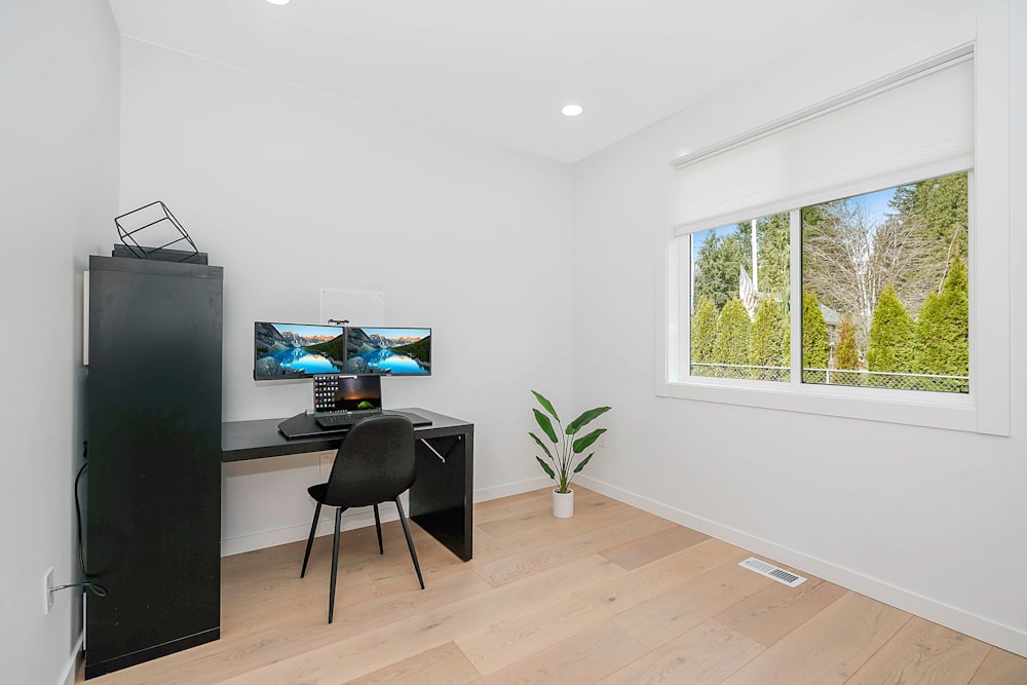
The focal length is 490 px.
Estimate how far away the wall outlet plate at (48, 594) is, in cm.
153.8
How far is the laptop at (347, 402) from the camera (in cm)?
274.8
